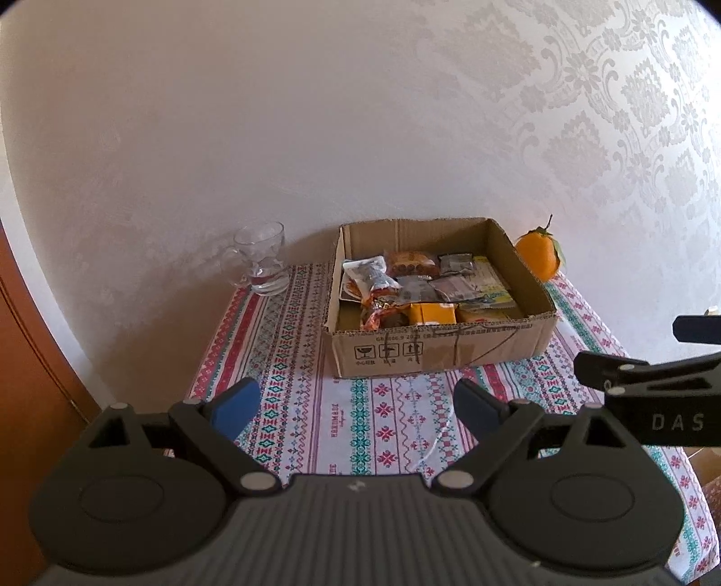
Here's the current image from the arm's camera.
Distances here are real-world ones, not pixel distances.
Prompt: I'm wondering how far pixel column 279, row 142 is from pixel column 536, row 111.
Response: 406 mm

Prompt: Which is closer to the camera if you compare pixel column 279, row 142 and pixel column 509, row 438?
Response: Pixel column 509, row 438

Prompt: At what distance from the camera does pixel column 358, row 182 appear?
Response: 491 mm

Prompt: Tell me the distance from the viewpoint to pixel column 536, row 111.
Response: 402 mm

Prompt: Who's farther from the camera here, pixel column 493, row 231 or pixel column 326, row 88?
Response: Pixel column 493, row 231

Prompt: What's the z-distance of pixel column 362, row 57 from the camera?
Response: 375 mm

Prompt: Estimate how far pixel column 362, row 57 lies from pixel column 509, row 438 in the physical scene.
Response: 482 mm

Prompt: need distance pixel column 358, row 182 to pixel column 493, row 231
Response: 228 mm

